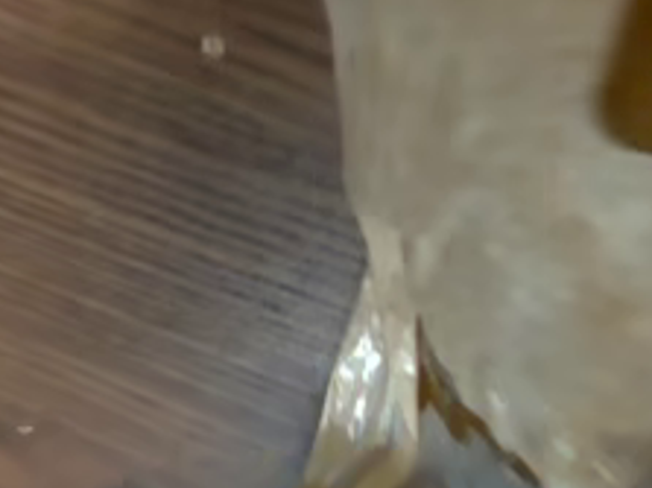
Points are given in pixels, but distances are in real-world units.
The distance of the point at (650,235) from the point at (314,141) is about 5.6 cm.
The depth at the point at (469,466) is 16.1 cm.
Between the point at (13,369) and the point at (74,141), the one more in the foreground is the point at (74,141).
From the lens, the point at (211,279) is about 18.1 cm away.
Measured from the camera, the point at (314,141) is 16.4 cm away.
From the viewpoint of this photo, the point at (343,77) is 15.9 cm away.
